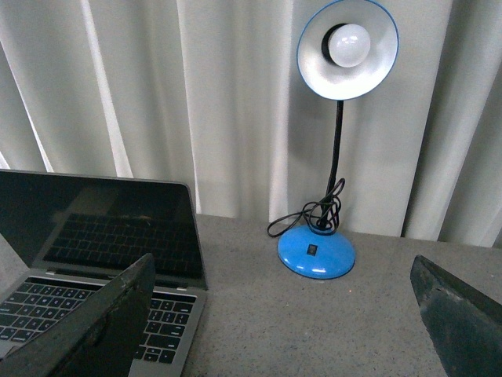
### Should the end effector go left or right so it's aligned with the blue desk lamp?
right

### Tell me the along-axis distance from the gripper's tips to the blue desk lamp. Give it in mm. Roughly is fine. Leave out the unit.
327

### Report fingertip-to-laptop range. Give it in mm. Roughly is fine. Leave out the unit.
410

